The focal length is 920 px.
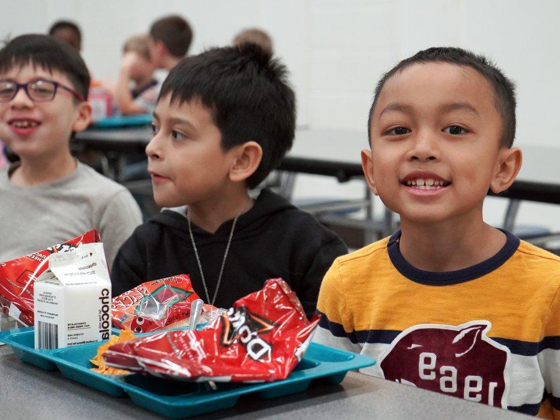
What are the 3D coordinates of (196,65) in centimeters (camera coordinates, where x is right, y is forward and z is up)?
(-17, 191, 30)

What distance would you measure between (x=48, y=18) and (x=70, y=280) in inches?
323

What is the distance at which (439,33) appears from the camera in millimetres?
5511

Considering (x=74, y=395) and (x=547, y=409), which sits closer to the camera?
(x=74, y=395)

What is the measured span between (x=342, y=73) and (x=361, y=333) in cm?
491

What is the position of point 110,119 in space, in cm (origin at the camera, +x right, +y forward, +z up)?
(-94, 515, 50)

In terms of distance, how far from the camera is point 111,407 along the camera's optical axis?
0.95 m

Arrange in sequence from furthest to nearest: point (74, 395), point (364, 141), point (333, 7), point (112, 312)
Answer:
point (333, 7) → point (364, 141) → point (112, 312) → point (74, 395)

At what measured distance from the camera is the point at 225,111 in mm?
1914

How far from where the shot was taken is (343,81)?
20.2ft

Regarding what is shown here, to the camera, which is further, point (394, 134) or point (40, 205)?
point (40, 205)

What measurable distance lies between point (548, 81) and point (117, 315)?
163 inches

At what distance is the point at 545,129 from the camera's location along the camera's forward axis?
502cm

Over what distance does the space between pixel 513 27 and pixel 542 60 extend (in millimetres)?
270

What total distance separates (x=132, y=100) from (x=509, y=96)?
202 inches

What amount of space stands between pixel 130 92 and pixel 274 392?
18.9 feet

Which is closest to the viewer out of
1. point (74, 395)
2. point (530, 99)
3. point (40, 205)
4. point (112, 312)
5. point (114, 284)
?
point (74, 395)

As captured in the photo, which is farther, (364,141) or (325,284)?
(364,141)

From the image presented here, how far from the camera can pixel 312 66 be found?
251 inches

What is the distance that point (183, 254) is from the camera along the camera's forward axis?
1.93 meters

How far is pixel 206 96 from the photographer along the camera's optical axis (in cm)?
189

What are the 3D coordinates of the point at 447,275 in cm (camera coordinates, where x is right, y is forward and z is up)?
(25, 135, -10)

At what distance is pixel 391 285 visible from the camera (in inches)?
54.0
